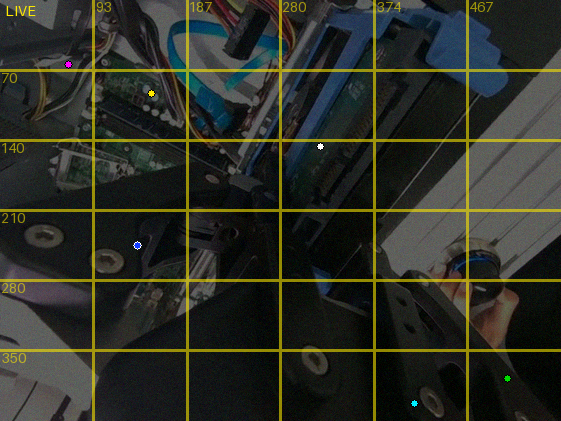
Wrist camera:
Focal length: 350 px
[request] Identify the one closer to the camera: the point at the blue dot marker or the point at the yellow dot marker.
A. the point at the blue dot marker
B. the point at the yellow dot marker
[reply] A.
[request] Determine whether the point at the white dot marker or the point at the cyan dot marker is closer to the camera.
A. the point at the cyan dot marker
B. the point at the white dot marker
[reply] A.
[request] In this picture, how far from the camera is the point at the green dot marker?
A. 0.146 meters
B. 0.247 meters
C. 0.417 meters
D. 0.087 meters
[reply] D.
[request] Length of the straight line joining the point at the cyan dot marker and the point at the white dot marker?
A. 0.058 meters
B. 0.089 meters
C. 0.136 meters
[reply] B.
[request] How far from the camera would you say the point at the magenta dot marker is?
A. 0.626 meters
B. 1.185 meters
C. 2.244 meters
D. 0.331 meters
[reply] D.
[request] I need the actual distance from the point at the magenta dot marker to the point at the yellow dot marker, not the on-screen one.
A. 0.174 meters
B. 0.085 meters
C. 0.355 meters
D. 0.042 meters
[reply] B.
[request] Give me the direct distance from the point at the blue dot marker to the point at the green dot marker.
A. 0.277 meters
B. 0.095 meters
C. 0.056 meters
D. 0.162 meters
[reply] B.
